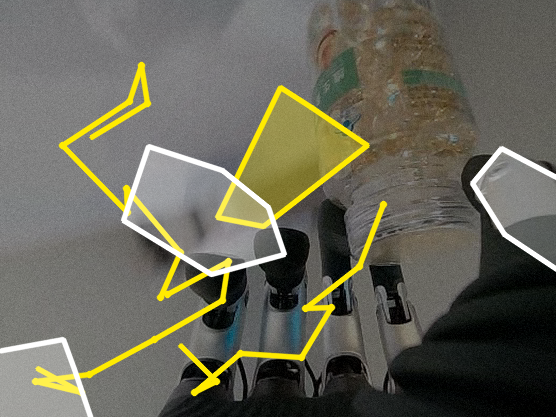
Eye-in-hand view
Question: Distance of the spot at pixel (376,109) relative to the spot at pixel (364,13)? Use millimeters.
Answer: Roughly 36 mm.

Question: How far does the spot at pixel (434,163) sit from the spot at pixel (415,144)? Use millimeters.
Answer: Roughly 8 mm.

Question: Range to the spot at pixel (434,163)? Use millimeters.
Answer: Roughly 95 mm.

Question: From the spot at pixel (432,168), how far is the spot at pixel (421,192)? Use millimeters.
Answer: Roughly 8 mm.

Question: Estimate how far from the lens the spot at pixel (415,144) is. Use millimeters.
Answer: Roughly 95 mm.

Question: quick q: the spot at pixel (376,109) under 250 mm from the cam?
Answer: Yes.

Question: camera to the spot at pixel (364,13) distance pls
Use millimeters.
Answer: Roughly 110 mm.

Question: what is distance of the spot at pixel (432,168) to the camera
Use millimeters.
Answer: Roughly 95 mm.

